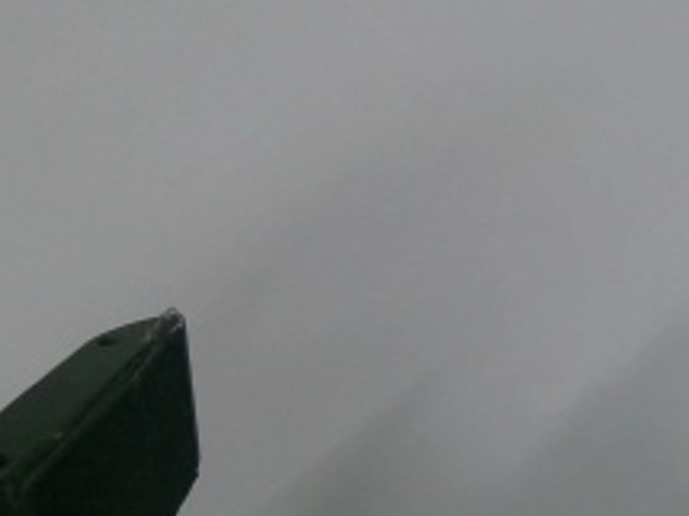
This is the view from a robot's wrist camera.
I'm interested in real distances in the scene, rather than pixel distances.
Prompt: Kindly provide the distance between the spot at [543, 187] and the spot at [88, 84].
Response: The direct distance between the spot at [543, 187] and the spot at [88, 84] works out to 0.130 meters.

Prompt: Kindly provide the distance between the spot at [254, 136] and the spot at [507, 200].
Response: The direct distance between the spot at [254, 136] and the spot at [507, 200] works out to 0.066 meters.

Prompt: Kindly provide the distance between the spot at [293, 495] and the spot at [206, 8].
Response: The direct distance between the spot at [293, 495] and the spot at [206, 8] works out to 0.144 meters.

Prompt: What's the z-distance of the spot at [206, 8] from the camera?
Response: Relative to the camera, the spot at [206, 8] sits at a depth of 0.209 meters.

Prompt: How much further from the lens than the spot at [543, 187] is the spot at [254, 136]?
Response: Compared with the spot at [543, 187], the spot at [254, 136] is farther from the lens by 0.030 meters.

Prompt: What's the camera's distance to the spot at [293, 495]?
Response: Looking through the camera, the spot at [293, 495] is about 0.127 meters away.

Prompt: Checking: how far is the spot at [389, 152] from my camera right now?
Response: The estimated depth of the spot at [389, 152] from the camera is 0.164 meters.

